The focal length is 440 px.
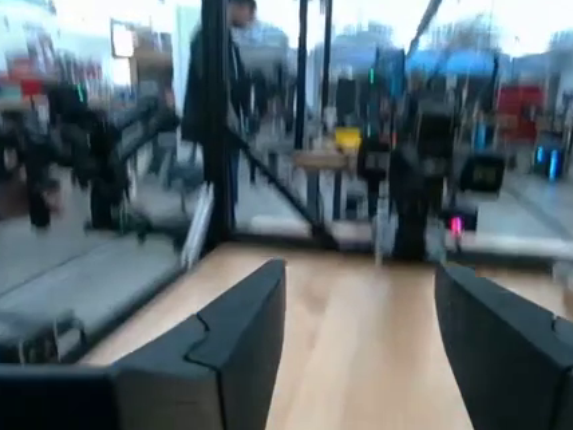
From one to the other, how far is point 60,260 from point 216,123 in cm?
230.5

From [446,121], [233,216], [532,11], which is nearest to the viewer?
[446,121]

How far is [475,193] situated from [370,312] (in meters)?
0.209

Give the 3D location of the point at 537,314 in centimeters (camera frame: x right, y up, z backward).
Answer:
(4.4, -1.7, -7.3)

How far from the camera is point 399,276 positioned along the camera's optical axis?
0.691 metres

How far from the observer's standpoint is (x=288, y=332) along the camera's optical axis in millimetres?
527

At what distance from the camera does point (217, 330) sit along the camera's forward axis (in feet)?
0.230

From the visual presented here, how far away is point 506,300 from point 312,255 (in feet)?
2.316

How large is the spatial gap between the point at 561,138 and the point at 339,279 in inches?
176.16

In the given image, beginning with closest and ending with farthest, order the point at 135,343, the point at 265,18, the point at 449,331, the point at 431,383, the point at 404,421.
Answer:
the point at 449,331
the point at 404,421
the point at 431,383
the point at 135,343
the point at 265,18

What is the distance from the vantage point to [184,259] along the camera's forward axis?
74.3 cm

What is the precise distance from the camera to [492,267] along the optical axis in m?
0.724

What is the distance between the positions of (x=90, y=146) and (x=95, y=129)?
0.034 metres

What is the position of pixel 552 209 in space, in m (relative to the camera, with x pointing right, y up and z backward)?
(2.492, 0.049, -3.868)

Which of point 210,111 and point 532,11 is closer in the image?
point 210,111

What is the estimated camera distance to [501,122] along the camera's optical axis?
13.575 feet

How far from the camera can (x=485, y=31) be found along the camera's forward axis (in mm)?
3856

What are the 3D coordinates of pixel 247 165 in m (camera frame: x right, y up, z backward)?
(-0.075, 0.097, -0.861)

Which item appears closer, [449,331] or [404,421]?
[449,331]

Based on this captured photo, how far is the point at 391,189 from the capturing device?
61.4 centimetres

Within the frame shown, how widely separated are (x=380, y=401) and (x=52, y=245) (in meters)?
2.965

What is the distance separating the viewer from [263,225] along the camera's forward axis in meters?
0.872
